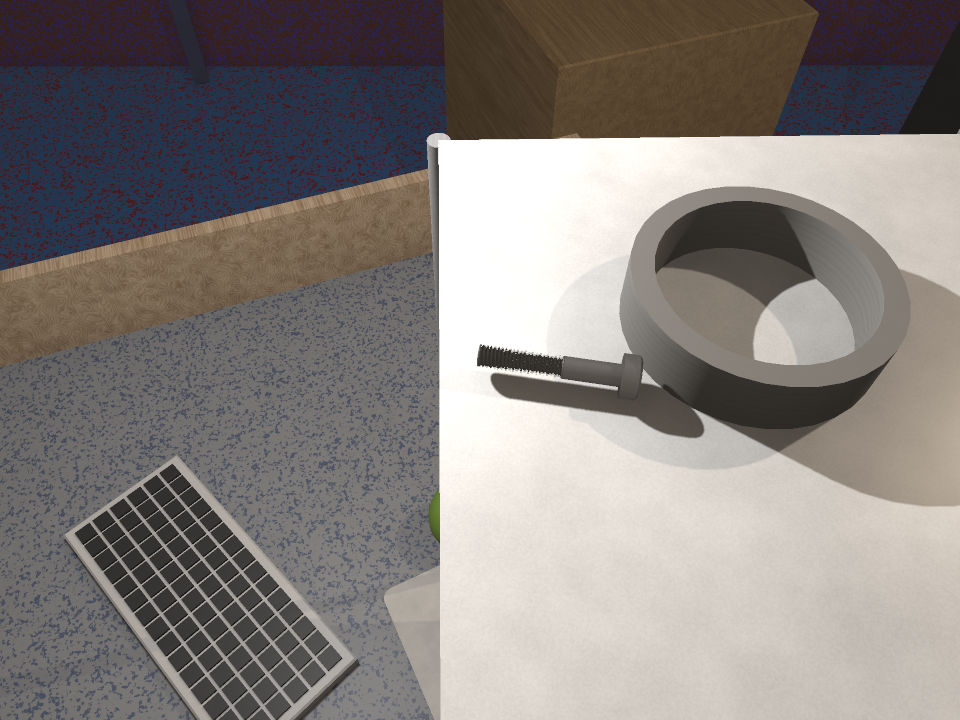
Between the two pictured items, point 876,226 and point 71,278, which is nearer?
point 876,226

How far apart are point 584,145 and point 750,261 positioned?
0.304 feet

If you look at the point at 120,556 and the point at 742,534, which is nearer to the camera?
the point at 742,534

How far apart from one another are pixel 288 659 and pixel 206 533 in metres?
0.16

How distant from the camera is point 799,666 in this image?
201 millimetres

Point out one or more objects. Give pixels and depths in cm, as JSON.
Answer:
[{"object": "bolt", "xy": [571, 368], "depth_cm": 24.7}]

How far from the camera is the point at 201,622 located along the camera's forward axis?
0.70 meters

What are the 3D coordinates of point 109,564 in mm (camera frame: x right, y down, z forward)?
(-359, 198, 729)

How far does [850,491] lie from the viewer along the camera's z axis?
0.763 ft

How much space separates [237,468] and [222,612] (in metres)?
0.16

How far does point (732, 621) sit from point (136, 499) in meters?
0.71

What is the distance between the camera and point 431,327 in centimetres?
93.5

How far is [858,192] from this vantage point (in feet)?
1.04

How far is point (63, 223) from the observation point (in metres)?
2.21

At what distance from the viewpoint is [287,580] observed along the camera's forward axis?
2.380 ft

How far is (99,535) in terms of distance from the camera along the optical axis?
74.9 centimetres

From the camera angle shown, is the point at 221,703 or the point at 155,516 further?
the point at 155,516

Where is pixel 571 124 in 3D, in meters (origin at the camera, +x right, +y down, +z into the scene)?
(0.183, -0.470, 1.499)
